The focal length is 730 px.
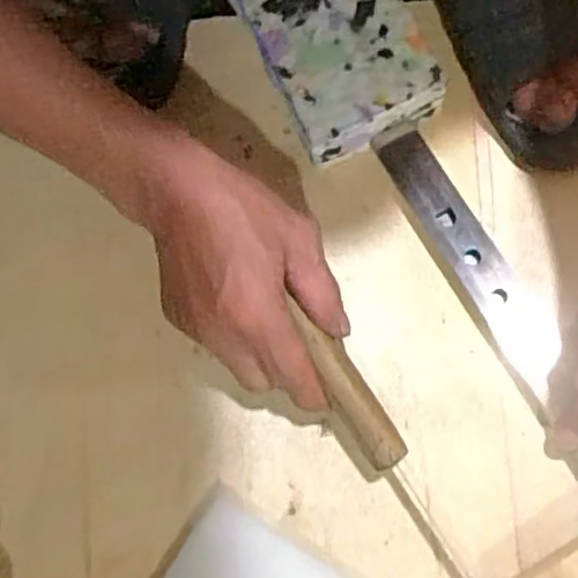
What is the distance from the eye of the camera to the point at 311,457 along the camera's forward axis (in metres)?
0.430

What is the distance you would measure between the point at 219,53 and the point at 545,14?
0.706 ft

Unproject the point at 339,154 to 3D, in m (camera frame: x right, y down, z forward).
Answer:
(0.032, -0.085, 0.456)

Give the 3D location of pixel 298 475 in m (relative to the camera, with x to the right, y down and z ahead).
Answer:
(0.007, 0.107, 0.429)

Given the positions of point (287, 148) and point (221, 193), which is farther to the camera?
point (287, 148)

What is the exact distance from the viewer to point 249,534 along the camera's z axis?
42.4 cm

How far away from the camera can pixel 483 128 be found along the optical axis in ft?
1.498

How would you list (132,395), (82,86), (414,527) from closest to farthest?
(82,86) < (414,527) < (132,395)

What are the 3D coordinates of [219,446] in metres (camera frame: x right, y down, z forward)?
(-0.040, 0.092, 0.440)

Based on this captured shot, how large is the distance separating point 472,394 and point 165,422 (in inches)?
7.18

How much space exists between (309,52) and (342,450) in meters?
0.240

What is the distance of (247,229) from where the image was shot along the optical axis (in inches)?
14.25

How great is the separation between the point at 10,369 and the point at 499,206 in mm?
317

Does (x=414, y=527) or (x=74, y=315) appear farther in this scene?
(x=74, y=315)

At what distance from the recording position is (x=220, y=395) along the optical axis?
44.7cm

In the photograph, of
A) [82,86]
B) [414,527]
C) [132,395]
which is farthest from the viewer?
[132,395]

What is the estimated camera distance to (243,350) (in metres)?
0.375

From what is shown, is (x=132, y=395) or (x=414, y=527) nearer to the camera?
(x=414, y=527)

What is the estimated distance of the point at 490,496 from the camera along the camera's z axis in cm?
41.3

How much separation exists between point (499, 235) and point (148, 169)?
21.6cm

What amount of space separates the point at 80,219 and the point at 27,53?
0.158 metres

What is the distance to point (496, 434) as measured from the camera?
41.9cm

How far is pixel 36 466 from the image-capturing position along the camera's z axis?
458 millimetres
